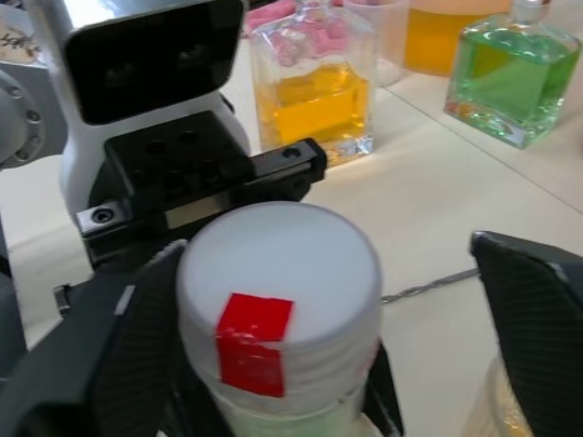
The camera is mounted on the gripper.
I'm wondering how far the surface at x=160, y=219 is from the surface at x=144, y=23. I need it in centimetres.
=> 5.2 centimetres.
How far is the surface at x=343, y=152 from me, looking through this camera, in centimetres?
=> 43.1 centimetres.
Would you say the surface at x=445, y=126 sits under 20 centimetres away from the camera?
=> No.
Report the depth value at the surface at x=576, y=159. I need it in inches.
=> 16.8 inches.
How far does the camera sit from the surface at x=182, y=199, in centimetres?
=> 13.2 centimetres.
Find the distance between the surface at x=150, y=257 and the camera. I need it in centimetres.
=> 9.2 centimetres.
